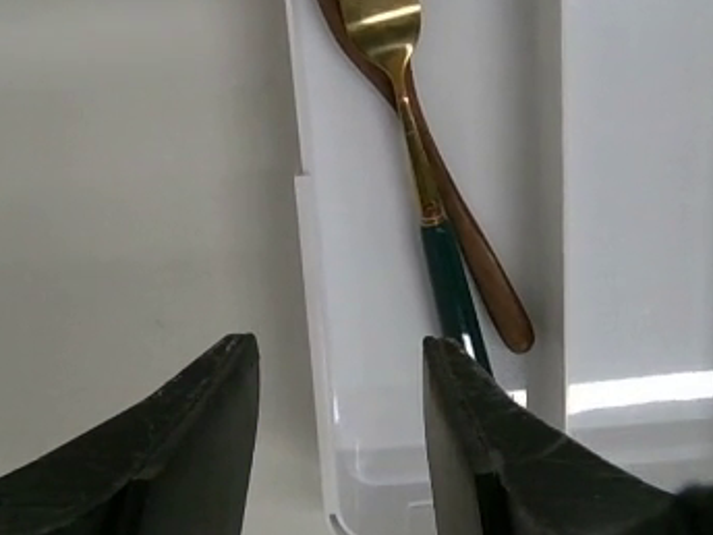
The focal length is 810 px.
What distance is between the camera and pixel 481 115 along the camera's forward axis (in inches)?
10.70

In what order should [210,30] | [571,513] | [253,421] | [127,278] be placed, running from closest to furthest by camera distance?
[571,513], [253,421], [210,30], [127,278]

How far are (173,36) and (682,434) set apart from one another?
237 millimetres

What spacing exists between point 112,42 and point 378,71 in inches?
3.46

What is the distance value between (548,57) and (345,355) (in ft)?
0.412

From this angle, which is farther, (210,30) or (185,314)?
(185,314)

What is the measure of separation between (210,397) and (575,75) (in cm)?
20.0

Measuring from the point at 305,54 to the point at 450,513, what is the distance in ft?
0.631

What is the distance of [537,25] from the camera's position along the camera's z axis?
26.3 centimetres

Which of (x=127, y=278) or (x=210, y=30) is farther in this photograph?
(x=127, y=278)

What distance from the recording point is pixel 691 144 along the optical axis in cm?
27.6

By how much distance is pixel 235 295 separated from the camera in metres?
0.293

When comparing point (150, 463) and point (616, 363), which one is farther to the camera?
point (616, 363)

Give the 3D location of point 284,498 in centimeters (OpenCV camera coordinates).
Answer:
(-2.8, 9.1, 31.9)

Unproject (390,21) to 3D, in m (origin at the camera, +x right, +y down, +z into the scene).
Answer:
(0.011, -0.077, 0.253)

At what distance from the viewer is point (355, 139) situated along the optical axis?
27.4 centimetres

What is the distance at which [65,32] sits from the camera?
26.5cm

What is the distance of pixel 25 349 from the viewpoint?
0.980ft

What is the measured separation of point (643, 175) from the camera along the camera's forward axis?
0.279 metres

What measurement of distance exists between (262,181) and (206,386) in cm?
17.3

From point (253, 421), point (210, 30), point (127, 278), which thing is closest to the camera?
point (253, 421)

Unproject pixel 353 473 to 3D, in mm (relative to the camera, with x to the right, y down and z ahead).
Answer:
(-1, 79, 310)

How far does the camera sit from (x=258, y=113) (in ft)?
0.899
